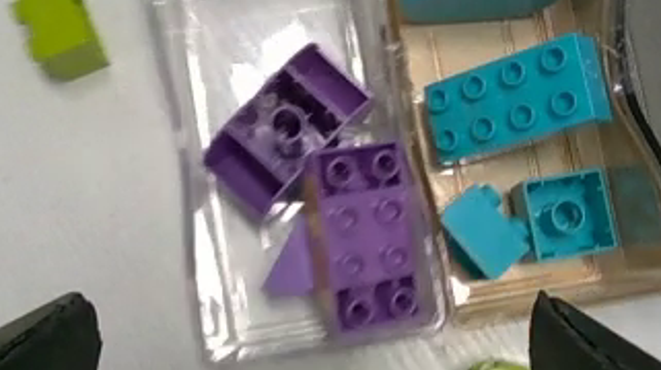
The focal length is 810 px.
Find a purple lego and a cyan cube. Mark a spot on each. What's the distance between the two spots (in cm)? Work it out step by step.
Purple lego: at (307, 101), depth ≈ 28.9 cm
Cyan cube: at (540, 91), depth ≈ 28.8 cm
Difference in the image plane ≈ 8.3 cm
Depth difference = 28.9 - 28.8 = 0.1 cm
Straight-line distance = √(difference in the image plane² + depth difference²) = √(8.3² + 0.1²) = 8.3 cm
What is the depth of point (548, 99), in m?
0.287
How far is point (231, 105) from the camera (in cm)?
33.1
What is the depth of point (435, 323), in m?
0.264
